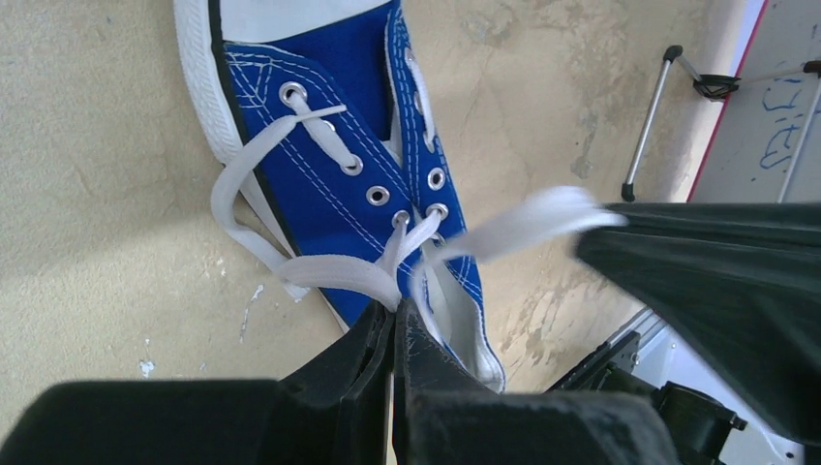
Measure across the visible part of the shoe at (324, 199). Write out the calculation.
Actual size ≈ 10.0 cm
Endpoints: (221, 224), (448, 169)
Apparent size = √((448 − 221)² + (224 − 169)²) = 234 px
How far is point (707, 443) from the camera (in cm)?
40.2
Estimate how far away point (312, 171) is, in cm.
16.4
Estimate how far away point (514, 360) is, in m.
0.387
